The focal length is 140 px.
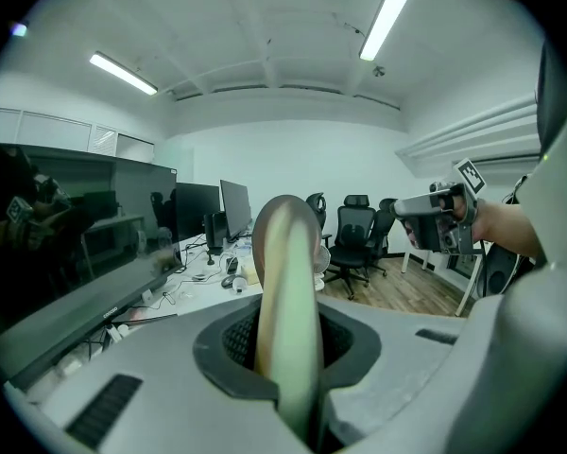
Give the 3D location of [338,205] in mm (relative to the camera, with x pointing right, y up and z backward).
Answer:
(959, 367, -2375)

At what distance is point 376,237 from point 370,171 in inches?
50.45

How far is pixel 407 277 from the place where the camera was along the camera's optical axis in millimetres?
1750

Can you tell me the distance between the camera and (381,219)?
1.638m

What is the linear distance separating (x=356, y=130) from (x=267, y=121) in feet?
5.362

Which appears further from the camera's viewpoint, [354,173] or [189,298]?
[354,173]

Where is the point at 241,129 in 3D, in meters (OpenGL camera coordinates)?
(-0.769, 1.806, -2.257)

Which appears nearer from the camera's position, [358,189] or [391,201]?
[391,201]

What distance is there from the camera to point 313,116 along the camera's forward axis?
2.173 metres

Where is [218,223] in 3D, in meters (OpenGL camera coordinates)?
(-0.452, 0.022, -0.945)

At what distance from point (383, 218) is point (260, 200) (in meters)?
1.898

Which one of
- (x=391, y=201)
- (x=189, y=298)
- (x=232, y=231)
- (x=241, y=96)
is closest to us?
(x=189, y=298)

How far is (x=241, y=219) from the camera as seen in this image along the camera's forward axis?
1.112 meters

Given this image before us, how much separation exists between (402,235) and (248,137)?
3.500m

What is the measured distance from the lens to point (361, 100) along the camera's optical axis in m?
2.072

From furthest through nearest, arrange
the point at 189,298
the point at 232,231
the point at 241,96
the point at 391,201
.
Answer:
1. the point at 241,96
2. the point at 391,201
3. the point at 232,231
4. the point at 189,298

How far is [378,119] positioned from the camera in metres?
2.091

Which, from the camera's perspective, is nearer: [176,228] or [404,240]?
[176,228]

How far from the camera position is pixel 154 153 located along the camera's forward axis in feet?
6.909

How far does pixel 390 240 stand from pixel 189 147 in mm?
4434

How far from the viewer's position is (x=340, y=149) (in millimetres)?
2223

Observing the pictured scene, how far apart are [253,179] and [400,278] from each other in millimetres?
2876

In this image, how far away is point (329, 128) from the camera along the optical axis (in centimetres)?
218.0
